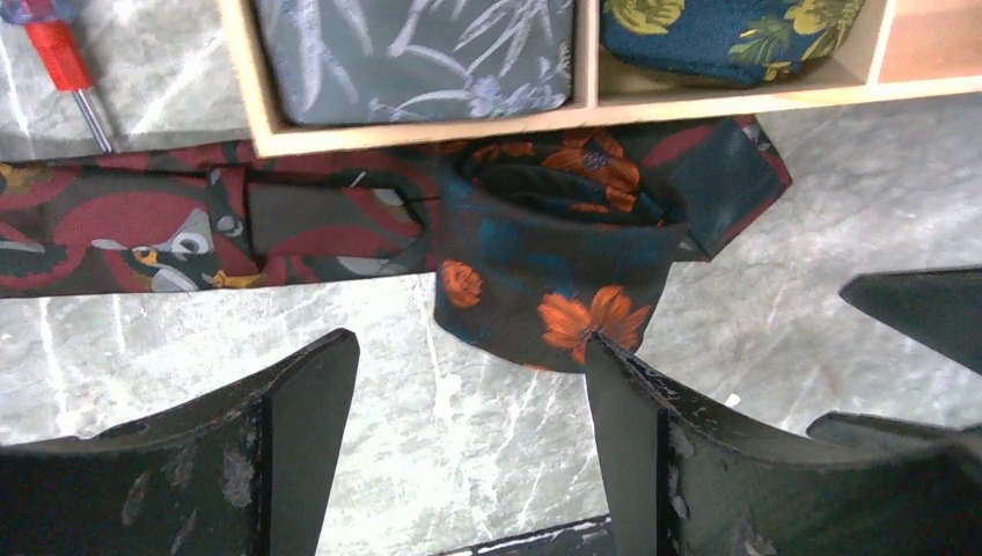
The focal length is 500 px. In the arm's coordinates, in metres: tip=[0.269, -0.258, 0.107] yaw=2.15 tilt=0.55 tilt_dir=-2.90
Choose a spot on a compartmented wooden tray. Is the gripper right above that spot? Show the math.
Compartmented wooden tray: pixel (908, 57)
Where the gripper would land: (449, 283)
Error right in the picture ≈ 0.220 m
Error up in the picture ≈ 0.087 m
Picture right, in the arm's axes = (cos(yaw), sin(yaw)) = (cos(2.15), sin(2.15)) = (-0.547, 0.837)
Picture up, in the arm's axes = (-sin(yaw), cos(yaw)) = (-0.837, -0.547)
Move = error right · picture right + error up · picture up = 0.220 · (-0.547, 0.837) + 0.087 · (-0.837, -0.547) = (-0.193, 0.137) m
Target = tip + move = (0.269, -0.258) + (-0.193, 0.137) = (0.076, -0.121) m
Distance to move = √((-0.193)² + 0.137²) = 0.237 m
Lined up (within 0.02 m)? 0.237 ≥ 0.02, so no
